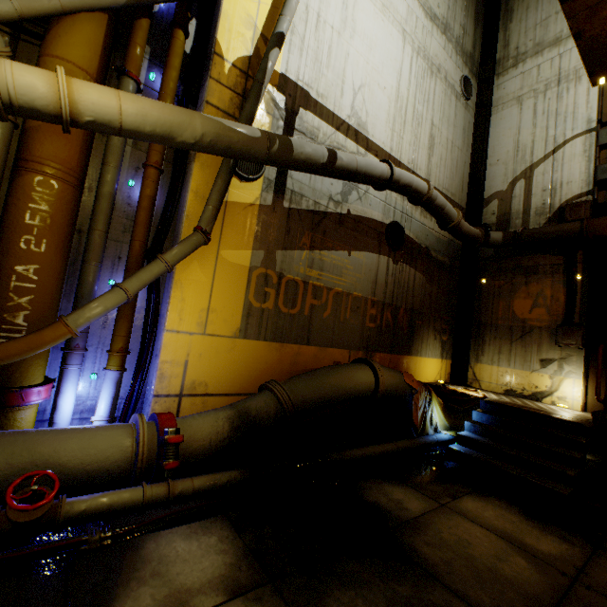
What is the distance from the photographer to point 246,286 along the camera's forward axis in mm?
5832

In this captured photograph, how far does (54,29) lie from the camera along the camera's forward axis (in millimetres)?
3955

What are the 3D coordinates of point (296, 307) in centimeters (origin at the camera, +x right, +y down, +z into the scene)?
(-15, 9, 655)

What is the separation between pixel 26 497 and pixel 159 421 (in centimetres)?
140

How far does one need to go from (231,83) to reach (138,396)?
19.1 feet

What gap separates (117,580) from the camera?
2.54 meters

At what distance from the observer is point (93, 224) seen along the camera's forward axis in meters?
4.43

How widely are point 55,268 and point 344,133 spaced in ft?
21.5

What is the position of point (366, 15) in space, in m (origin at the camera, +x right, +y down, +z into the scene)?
(1.61, -7.34, 7.74)

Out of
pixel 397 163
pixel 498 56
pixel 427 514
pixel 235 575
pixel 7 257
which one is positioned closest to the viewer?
pixel 235 575

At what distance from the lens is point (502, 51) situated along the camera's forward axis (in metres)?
11.1

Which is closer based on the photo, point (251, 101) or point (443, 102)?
point (251, 101)

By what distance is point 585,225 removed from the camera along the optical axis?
25.4 ft

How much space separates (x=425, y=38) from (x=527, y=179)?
543 cm

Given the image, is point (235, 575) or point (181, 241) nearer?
point (235, 575)

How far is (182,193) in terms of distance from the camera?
5.45 meters

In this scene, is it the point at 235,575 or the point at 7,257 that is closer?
the point at 235,575

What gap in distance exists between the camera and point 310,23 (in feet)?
21.9

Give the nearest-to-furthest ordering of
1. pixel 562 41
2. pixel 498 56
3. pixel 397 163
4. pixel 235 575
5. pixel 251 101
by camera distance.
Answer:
pixel 235 575 → pixel 251 101 → pixel 397 163 → pixel 562 41 → pixel 498 56

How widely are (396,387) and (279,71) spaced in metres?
7.10

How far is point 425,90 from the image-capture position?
936 centimetres

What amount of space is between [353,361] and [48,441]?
519 cm

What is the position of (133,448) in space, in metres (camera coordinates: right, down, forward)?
(-2.04, 1.73, 3.63)
